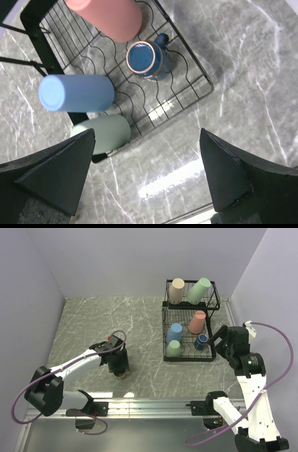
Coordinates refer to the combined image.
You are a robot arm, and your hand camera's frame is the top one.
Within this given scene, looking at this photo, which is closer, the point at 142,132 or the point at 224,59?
the point at 224,59

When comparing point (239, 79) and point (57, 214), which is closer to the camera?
point (57, 214)

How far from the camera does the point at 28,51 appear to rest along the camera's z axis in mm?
535

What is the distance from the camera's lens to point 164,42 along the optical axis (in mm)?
327

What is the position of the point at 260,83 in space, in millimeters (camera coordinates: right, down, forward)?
(192, -50, 323)

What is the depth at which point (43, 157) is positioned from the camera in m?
0.09

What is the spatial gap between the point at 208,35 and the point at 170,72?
0.10 meters

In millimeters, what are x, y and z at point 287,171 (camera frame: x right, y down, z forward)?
(50, 22, 66)

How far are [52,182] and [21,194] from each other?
0.067 feet

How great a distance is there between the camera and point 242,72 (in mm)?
332

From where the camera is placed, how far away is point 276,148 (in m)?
0.32

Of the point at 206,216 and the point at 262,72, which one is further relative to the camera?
the point at 206,216

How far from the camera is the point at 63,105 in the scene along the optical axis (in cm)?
29.9

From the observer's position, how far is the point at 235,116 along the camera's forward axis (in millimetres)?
342

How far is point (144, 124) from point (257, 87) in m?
0.23

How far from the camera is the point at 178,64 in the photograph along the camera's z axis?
14.73 inches

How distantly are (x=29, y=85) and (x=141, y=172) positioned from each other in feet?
1.39
